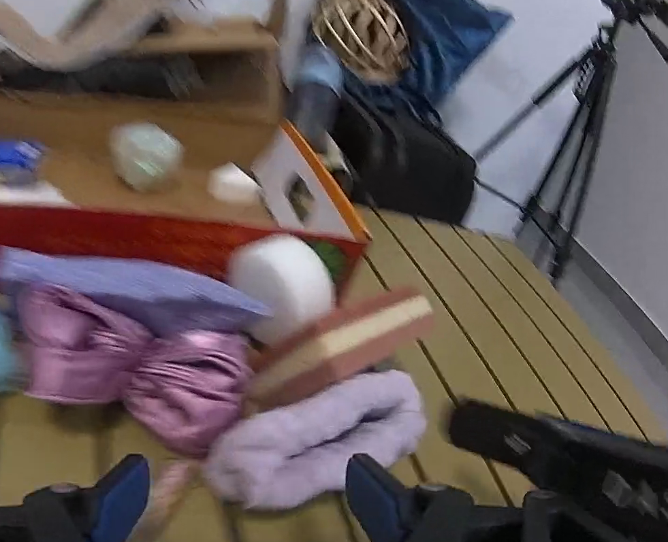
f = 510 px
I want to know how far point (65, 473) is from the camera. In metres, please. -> About 0.192 m
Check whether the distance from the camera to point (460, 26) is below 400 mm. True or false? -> False
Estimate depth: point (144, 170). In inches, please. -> About 15.9 in
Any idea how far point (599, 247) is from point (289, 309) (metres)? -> About 2.352 m
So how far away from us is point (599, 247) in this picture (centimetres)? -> About 221.1 cm
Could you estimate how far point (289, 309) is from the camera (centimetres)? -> About 26.1 cm
